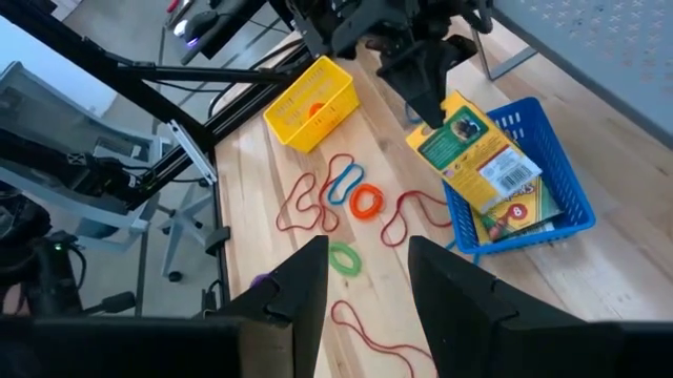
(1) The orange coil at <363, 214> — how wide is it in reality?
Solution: I'd say 5.0 cm.
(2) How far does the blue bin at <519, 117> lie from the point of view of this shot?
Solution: The depth is 37.3 cm.
